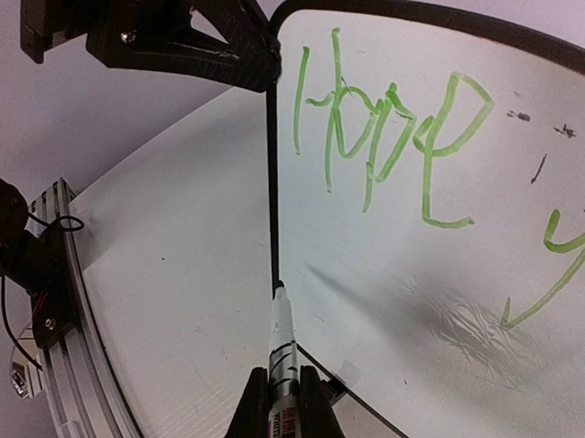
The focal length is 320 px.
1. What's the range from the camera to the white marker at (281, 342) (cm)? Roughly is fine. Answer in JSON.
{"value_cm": 11}
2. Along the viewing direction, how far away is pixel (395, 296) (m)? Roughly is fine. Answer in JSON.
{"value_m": 0.12}
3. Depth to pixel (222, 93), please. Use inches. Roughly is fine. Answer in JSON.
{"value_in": 21}
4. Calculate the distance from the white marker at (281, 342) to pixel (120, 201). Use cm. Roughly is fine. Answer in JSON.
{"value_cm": 39}
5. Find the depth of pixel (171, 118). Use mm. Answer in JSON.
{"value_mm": 522}
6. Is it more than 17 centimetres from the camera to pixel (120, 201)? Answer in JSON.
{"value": true}
